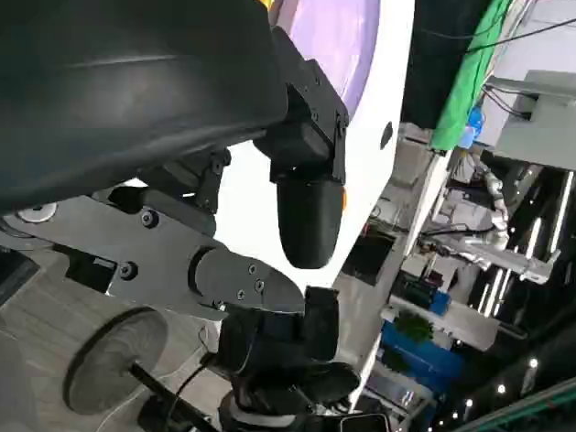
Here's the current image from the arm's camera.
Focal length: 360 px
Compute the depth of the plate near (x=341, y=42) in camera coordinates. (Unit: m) 0.378 meters
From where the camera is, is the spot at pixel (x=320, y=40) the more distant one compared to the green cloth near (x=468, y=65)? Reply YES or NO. NO
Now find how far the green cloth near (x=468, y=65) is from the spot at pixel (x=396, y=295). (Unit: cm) 435.1 centimeters
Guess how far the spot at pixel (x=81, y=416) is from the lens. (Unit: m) 1.285 meters
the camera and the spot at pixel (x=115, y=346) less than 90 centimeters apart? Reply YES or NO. NO
